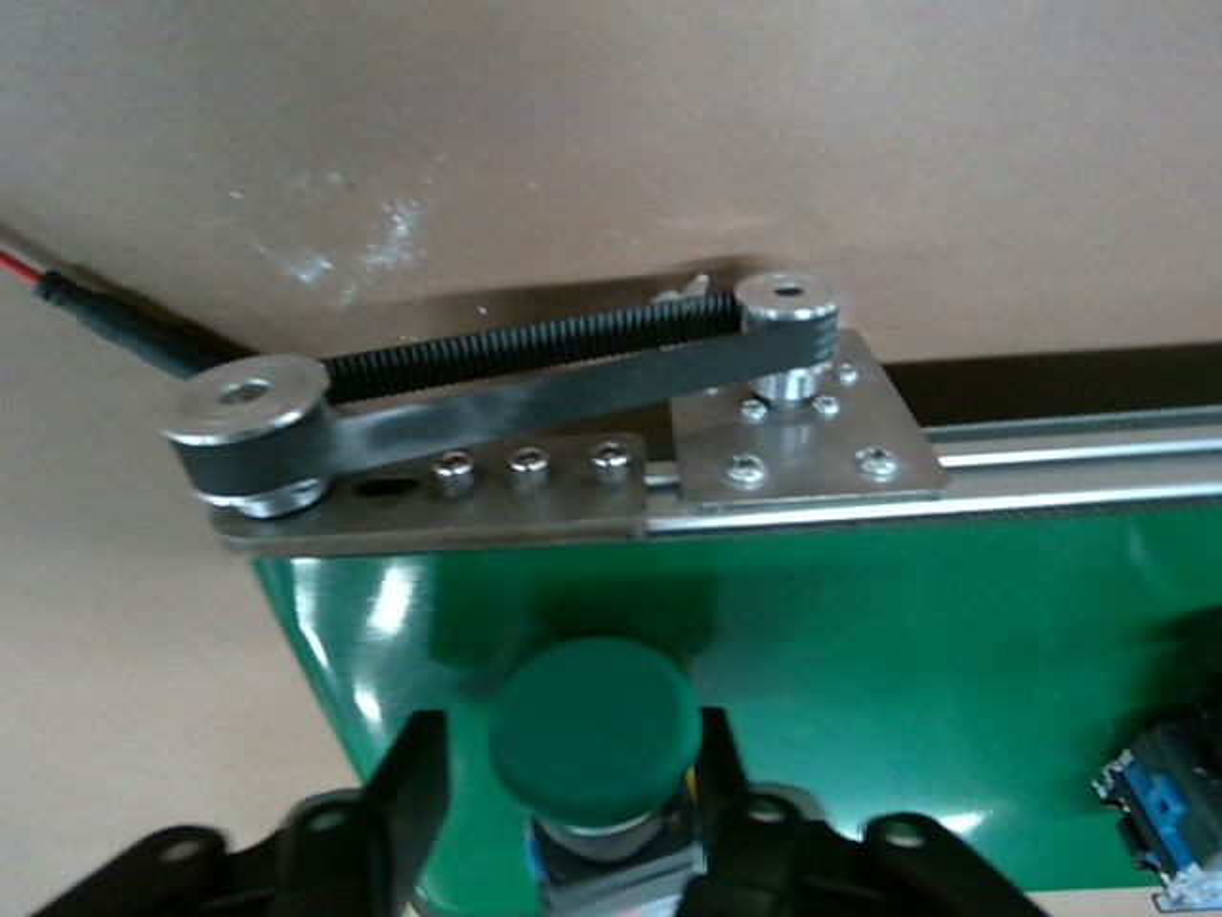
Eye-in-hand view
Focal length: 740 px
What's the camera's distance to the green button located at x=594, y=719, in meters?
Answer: 0.134 m
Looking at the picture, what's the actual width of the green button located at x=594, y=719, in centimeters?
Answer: 3.8 cm
